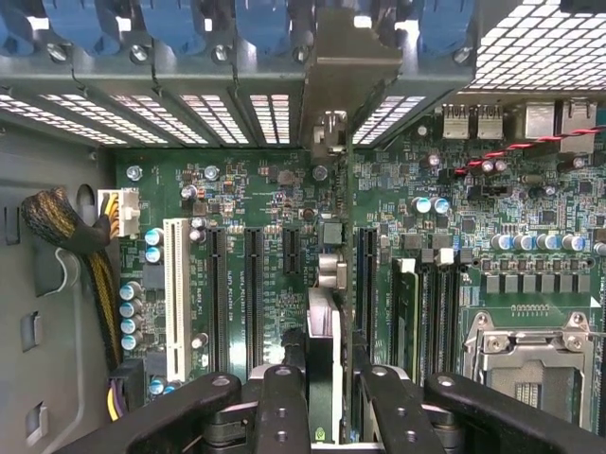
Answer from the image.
Query: How far is the CPU socket @ 530,363 from where the picture was taken, in millimeters?
Result: around 210 millimeters
Query: How far apart are the green motherboard @ 276,188 and the CPU socket @ 530,363 in real space, point to point, in millimeters?
Result: around 175 millimeters
Query: How far apart, point to point, are the point at 206,199 and the gpu @ 325,340, in millimeters?
Result: around 114 millimeters
Query: What's the distance from my viewpoint to the gpu @ 325,340, in millimeters?
Result: around 121 millimeters
Query: Measure the point at 490,145 to the point at 556,80, straight line. Answer in millimeters.
Result: around 48 millimeters
